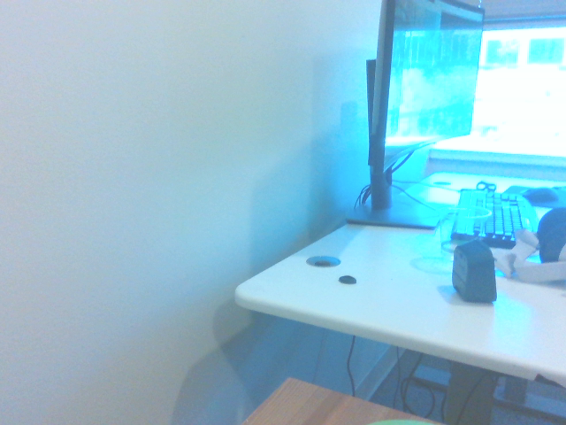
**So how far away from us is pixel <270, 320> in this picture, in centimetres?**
122.2 centimetres

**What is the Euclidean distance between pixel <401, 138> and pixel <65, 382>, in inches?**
31.4 inches

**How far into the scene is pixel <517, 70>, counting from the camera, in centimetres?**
214.6 centimetres

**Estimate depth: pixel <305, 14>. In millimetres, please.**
1156 millimetres

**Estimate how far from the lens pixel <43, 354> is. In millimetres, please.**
688 millimetres

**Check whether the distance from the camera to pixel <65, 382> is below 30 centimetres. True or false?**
False

